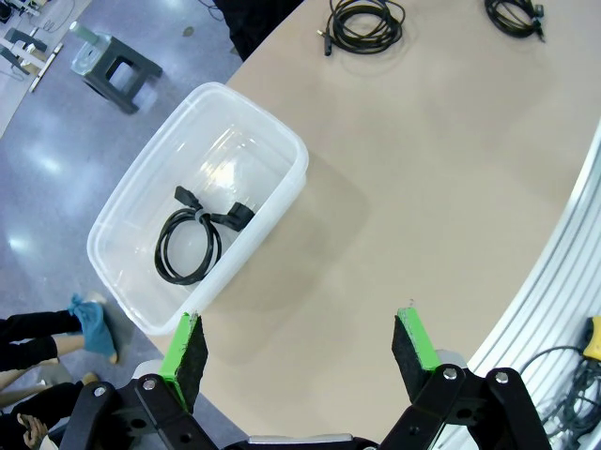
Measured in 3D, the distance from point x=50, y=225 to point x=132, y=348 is 1015 mm.
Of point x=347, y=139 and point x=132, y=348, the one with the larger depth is point x=132, y=348.
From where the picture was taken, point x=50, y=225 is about 1780 mm away.
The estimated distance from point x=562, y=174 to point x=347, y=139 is 360 mm.
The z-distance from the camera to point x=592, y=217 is 525 mm.
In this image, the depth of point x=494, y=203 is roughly 448 mm.
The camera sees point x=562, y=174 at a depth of 426 mm.
